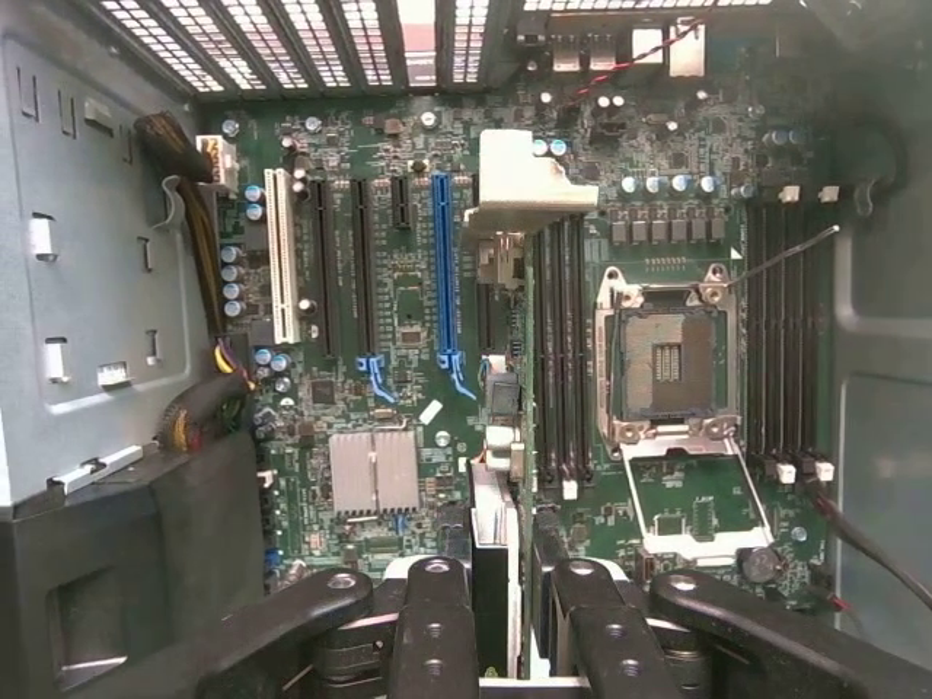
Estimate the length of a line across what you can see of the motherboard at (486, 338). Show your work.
True size ≈ 30.5 cm
Endpoints: (251, 348), (824, 325)
Apparent size = √((824 − 251)² + (348 − 325)²) = 573 px
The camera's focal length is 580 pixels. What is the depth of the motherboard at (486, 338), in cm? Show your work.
Depth = focal length × true size ÷ apparent size = 580 × 30.5 ÷ 573 = 30.9 cm
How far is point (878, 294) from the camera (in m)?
0.280
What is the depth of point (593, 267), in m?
0.301
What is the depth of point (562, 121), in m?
0.292
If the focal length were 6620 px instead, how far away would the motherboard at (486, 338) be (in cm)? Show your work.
Depth = focal length × true size ÷ apparent size = 6620 × 30.5 ÷ 573 = 352.4 cm
